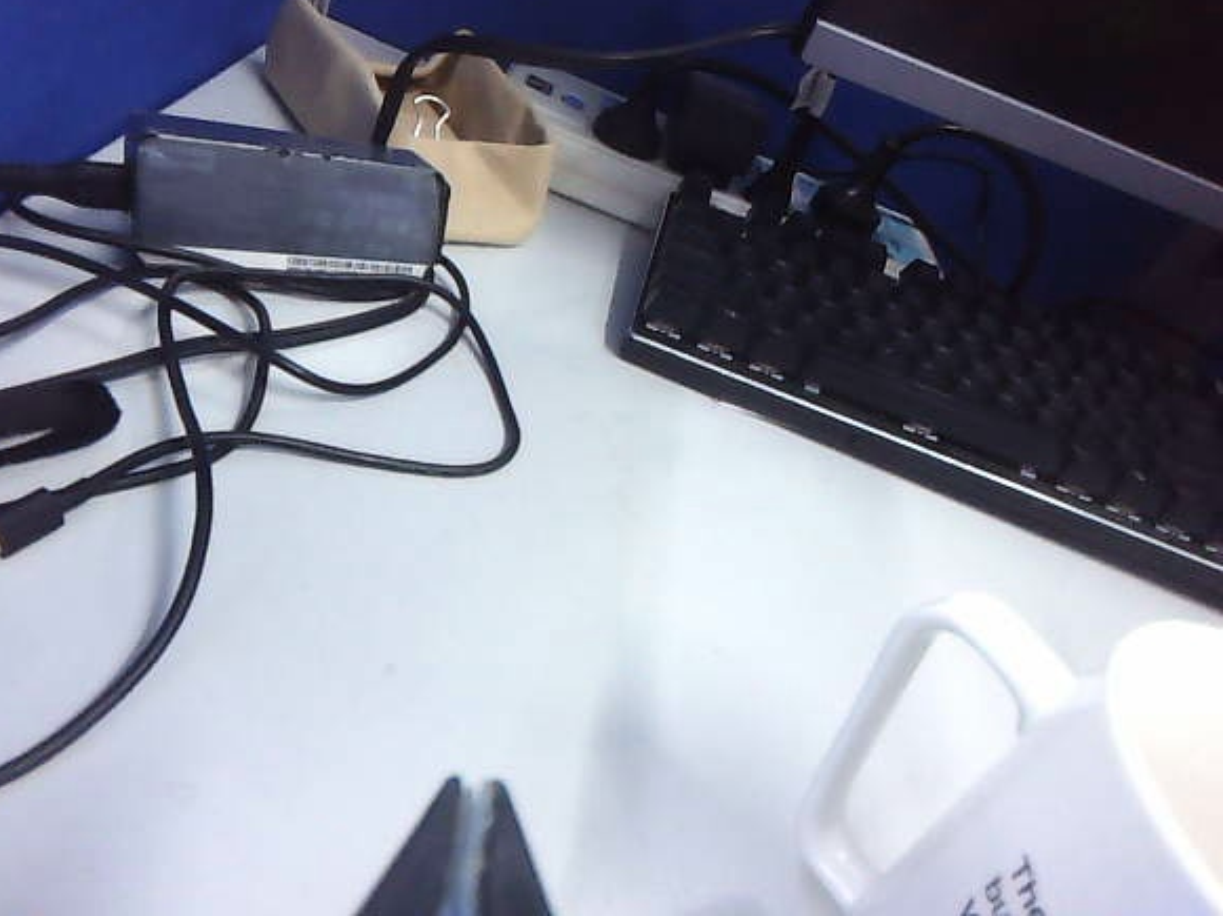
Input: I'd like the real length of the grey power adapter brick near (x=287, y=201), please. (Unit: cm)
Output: I'd put the grey power adapter brick near (x=287, y=201) at 11.1cm.
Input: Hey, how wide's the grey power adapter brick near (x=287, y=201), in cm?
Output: About 4.8cm.
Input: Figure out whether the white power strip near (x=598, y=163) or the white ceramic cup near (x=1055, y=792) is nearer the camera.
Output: The white ceramic cup, it seems.
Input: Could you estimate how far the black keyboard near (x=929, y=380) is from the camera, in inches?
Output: Roughly 16.6in.
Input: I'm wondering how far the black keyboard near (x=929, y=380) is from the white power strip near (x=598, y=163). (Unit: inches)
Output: The distance is about 7.9in.
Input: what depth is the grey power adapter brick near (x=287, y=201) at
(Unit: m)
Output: I'd estimate 0.346m.
